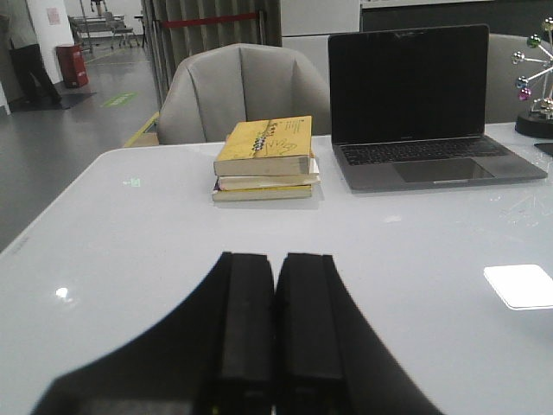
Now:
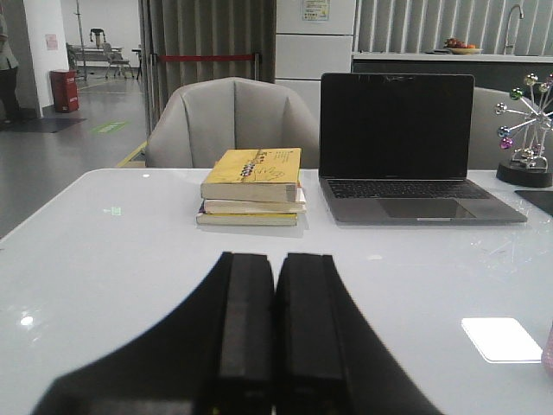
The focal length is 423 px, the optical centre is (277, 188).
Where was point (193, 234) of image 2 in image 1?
[210, 212]
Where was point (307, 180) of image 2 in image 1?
[320, 147]
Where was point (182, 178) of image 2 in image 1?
[195, 154]
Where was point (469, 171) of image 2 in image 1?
[487, 126]
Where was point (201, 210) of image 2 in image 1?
[216, 187]
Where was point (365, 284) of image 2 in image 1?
[382, 253]
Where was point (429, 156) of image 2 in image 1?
[445, 113]
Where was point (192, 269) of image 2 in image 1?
[211, 248]
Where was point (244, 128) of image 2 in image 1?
[253, 96]
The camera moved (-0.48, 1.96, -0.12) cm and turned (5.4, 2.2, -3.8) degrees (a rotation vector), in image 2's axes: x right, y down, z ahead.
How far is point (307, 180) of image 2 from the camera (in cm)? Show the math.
Same point in image 1: (320, 147)
Lens distortion: small
Without the rotation = (320, 147) rotated by (-5.4, -2.2, 3.8) degrees = (305, 189)
Disparity in y = 189 - 180 = 9 px, too small to triangulate
Estimated depth ≈ 86.7 cm
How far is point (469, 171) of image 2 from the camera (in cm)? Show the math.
Same point in image 1: (487, 126)
Lens distortion: small
Without the rotation = (487, 126) rotated by (-5.4, -2.2, 3.8) degrees = (468, 180)
Disparity in y = 180 - 171 = 9 px, too small to triangulate
Estimated depth ≈ 94.2 cm
